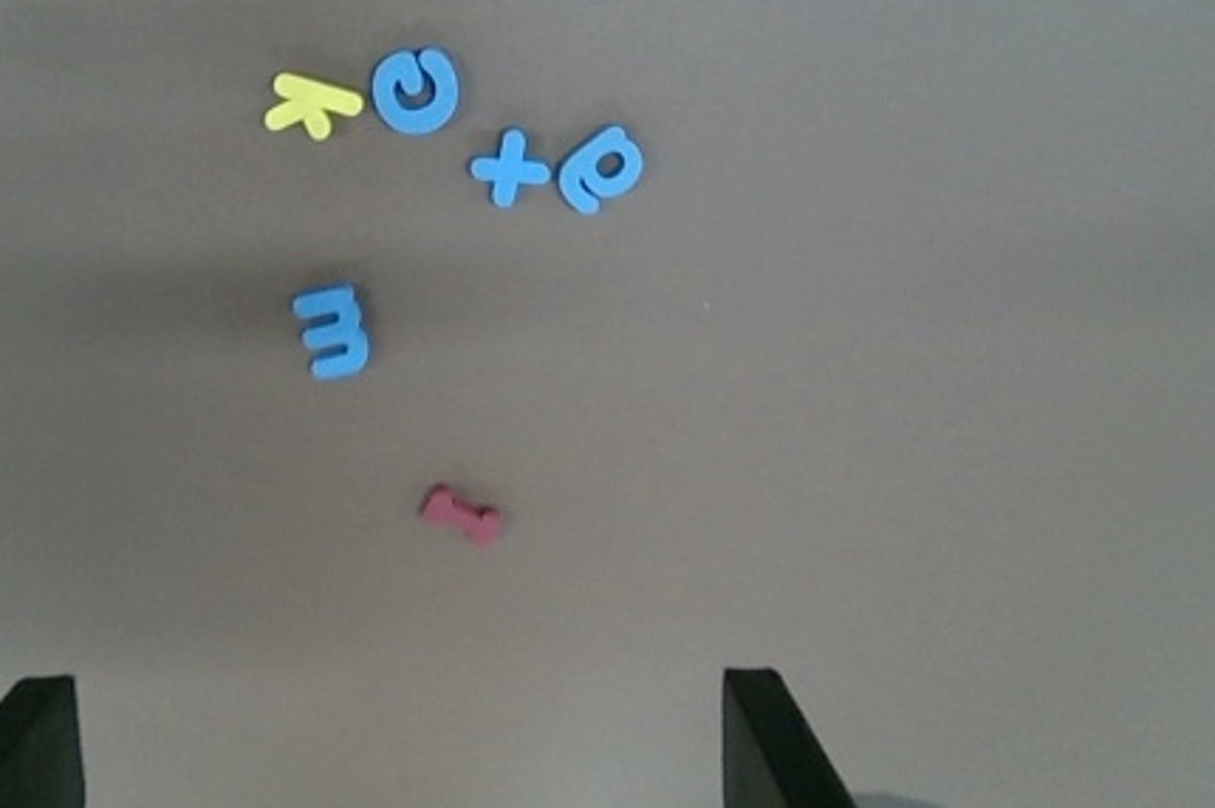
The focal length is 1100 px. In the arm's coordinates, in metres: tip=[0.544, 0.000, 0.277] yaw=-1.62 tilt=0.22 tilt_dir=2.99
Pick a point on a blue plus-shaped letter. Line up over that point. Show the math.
Blue plus-shaped letter: at (507, 170)
Where the gripper would land: (453, 213)
Offset right in the picture ~ 0.021 m
Offset up in the picture ~ 0.018 m
Picture right, in the arm's axes = (cos(yaw), sin(yaw)) = (cos(-1.62), sin(-1.62)) = (-0.049, -0.999)
Picture up, in the arm's axes = (-sin(yaw), cos(yaw)) = (0.999, -0.049)
Move = offset right * picture right + offset up * picture up = 0.021 * (-0.049, -0.999) + 0.018 * (0.999, -0.049) = (0.017, -0.022) m
Goal = tip + move = (0.544, 0.000) + (0.017, -0.022) = (0.561, -0.022) m
Length of the move = sqrt(0.017**2 + (-0.022)**2) = 0.028 m
Lined up before the move (within 0.02 m)? 0.028 >= 0.02, so no
